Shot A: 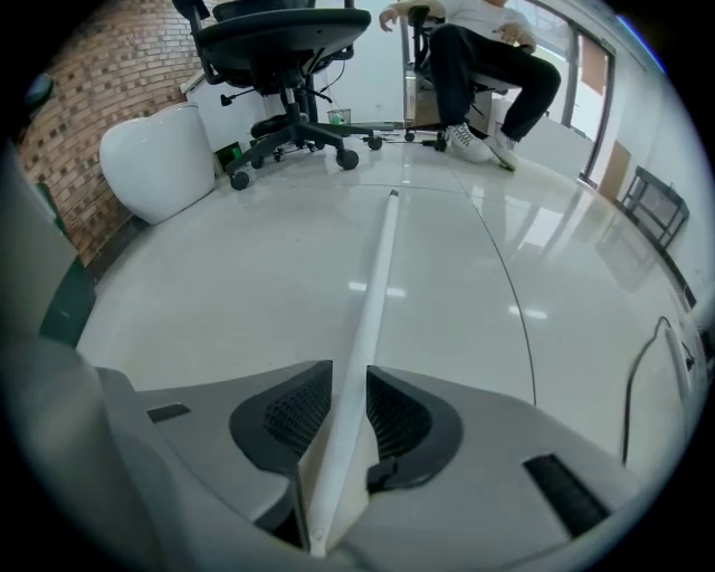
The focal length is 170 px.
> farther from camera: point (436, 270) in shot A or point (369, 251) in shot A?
point (369, 251) in shot A
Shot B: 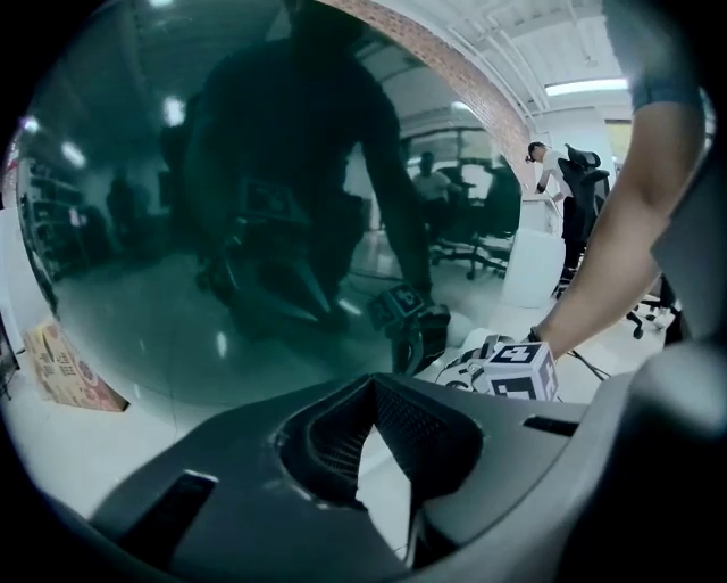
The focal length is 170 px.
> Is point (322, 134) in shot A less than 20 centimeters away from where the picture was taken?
No
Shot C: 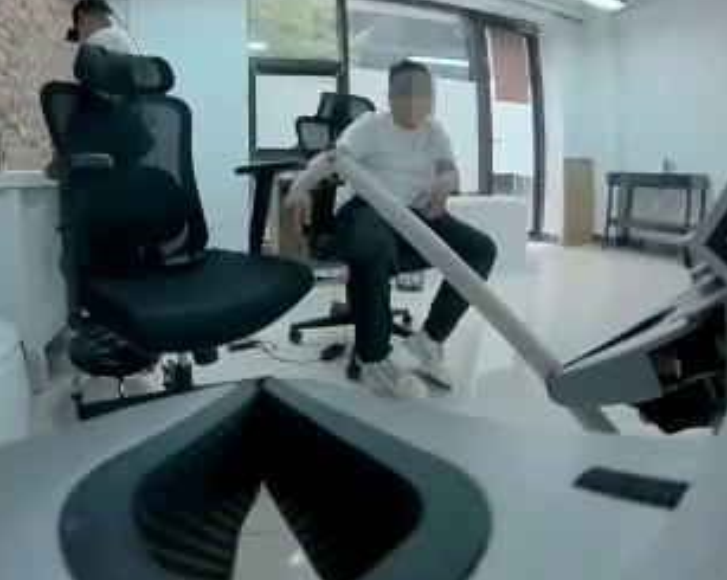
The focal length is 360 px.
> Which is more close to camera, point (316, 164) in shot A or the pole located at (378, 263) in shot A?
pole located at (378, 263) in shot A
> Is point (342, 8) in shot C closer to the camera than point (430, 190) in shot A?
No
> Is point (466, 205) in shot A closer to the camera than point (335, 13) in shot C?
Yes
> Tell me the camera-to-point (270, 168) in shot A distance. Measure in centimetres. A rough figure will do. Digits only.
69
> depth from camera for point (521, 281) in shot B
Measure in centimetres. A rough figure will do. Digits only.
80
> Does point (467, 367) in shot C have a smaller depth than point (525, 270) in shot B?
No
